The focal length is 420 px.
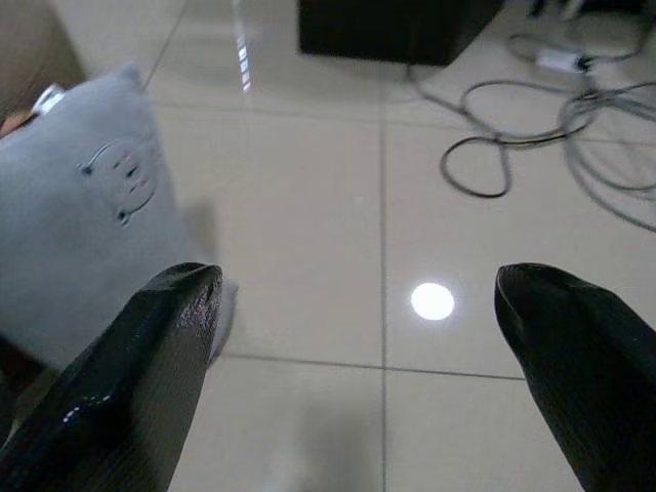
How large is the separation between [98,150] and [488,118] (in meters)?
0.809

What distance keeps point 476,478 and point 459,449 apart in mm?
38

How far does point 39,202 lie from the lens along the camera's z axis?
1.084 ft

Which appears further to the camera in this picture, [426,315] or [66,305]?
[426,315]

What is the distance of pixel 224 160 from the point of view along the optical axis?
2.699ft

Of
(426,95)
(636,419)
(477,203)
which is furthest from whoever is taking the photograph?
(426,95)

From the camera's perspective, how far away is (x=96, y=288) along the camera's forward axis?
0.390 meters

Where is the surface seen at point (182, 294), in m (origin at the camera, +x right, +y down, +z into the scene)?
(-0.027, 0.009, 0.077)

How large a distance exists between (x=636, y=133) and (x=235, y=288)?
0.917m

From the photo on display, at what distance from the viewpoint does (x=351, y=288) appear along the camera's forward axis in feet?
2.269

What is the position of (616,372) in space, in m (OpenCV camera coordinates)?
(0.044, 0.019, 0.063)

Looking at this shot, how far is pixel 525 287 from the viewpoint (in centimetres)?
9.1

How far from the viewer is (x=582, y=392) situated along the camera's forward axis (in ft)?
0.234

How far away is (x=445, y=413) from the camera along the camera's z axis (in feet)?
1.948

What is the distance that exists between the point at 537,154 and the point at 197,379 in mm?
936

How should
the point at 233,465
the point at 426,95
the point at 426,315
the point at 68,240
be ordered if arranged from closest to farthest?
the point at 68,240, the point at 233,465, the point at 426,315, the point at 426,95

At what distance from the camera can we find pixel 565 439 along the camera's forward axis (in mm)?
77

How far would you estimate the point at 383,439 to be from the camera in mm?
575

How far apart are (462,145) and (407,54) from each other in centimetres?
28.8

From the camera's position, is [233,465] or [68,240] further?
[233,465]

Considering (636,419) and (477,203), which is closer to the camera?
(636,419)

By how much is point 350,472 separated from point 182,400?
0.549m

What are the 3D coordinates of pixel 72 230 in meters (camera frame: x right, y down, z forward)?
(-0.217, -0.012, 0.353)
